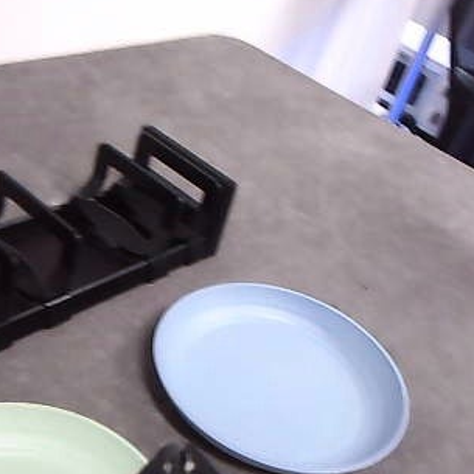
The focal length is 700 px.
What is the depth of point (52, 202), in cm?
68.1
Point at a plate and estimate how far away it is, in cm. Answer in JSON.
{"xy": [268, 370], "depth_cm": 56.6}
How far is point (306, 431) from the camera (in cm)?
52.5
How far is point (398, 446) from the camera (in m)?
0.538
